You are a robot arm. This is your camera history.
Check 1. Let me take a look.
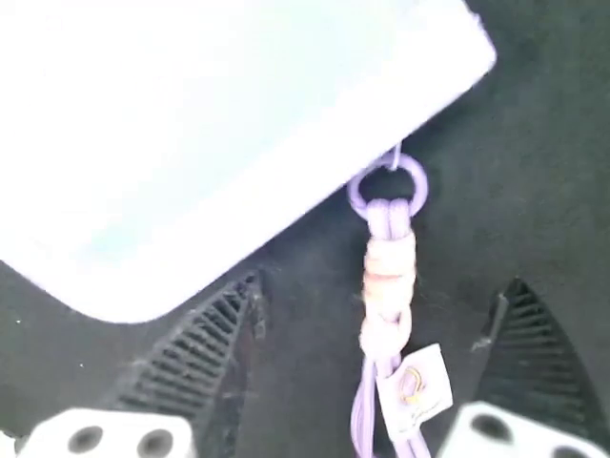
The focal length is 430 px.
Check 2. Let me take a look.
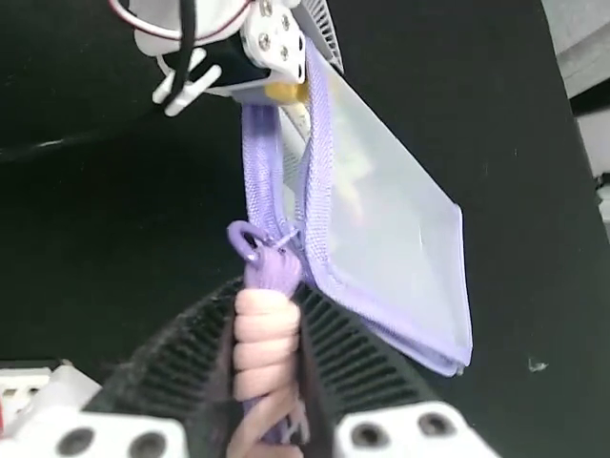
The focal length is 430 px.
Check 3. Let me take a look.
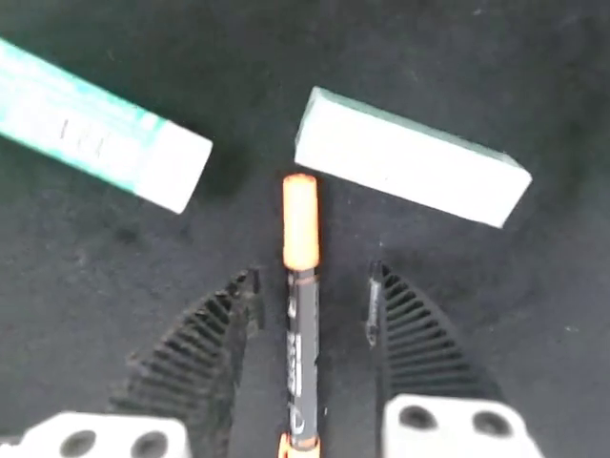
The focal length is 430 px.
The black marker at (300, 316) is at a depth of 13.0 cm.
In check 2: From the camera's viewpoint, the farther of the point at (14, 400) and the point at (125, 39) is the point at (125, 39).
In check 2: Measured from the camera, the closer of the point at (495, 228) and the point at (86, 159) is the point at (86, 159).
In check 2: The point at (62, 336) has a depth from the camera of 21.2 cm.
